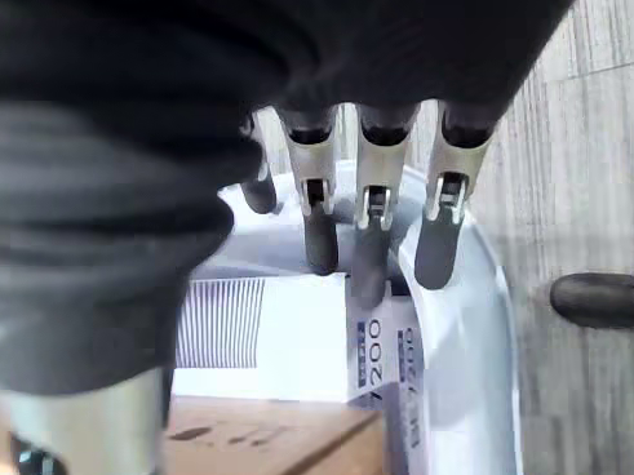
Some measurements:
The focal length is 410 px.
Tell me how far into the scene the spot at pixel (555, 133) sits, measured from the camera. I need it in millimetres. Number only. 554
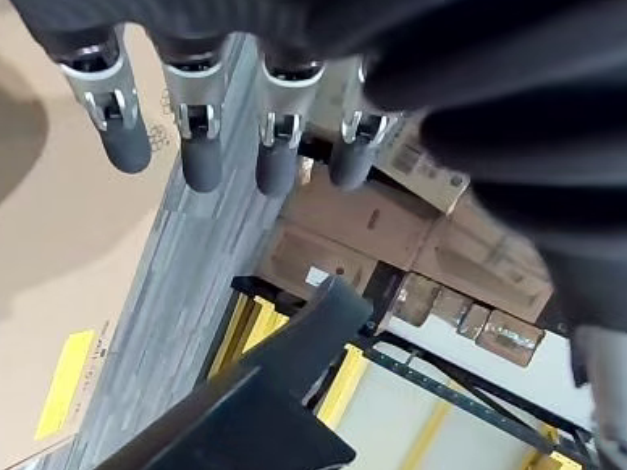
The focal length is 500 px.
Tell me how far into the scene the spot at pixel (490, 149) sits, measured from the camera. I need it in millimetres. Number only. 83
